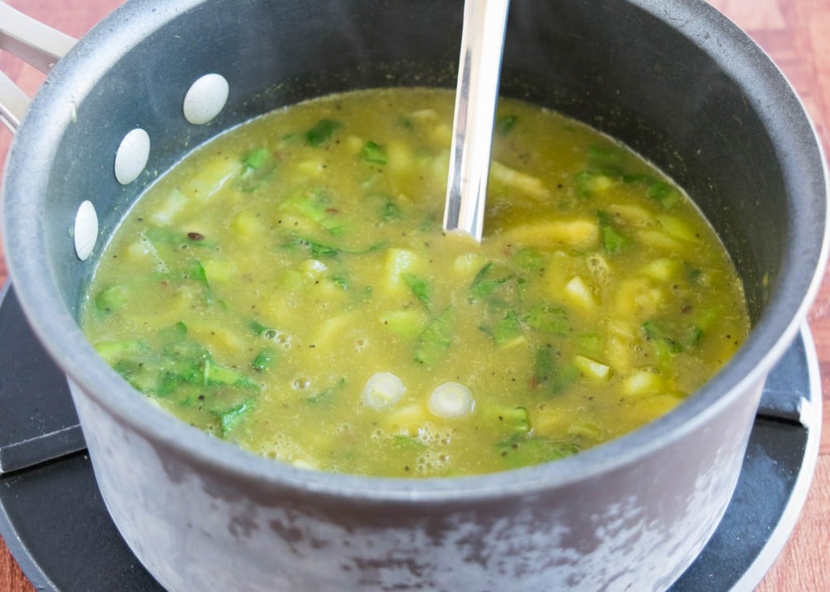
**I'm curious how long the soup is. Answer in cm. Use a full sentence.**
The span of the soup along its longest direction is 17.8 centimeters.

